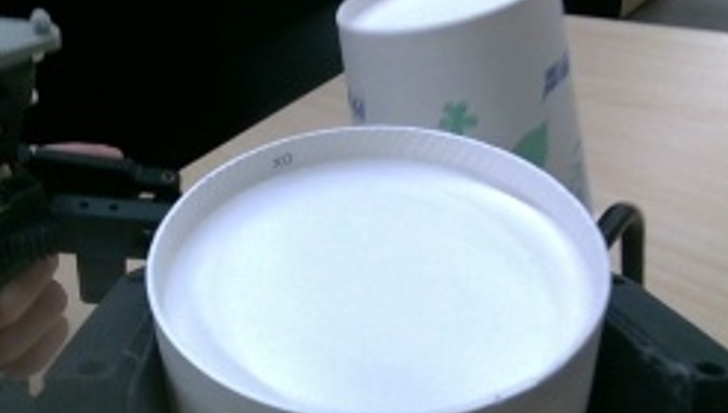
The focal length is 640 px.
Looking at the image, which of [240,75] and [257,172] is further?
[240,75]

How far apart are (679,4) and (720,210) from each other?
1.988 m

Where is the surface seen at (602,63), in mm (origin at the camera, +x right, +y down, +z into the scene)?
(178, -106, 510)

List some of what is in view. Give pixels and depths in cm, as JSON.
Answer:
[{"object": "cup", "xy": [375, 355], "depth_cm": 7.0}]

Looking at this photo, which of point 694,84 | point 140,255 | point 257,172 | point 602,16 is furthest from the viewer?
point 602,16

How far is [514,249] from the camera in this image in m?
0.082

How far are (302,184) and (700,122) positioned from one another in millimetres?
393

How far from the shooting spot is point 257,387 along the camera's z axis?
67 millimetres

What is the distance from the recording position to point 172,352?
0.220 feet

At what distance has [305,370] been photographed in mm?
69

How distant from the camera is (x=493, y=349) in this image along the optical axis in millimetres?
72

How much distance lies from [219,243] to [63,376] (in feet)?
0.083

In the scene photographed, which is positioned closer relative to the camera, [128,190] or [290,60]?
[128,190]

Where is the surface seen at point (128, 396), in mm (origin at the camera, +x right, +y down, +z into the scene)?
(-26, 21, 66)

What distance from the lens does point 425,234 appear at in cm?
8.4

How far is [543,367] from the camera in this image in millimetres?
70

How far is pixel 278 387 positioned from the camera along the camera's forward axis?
2.64 inches

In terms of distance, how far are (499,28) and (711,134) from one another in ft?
1.024
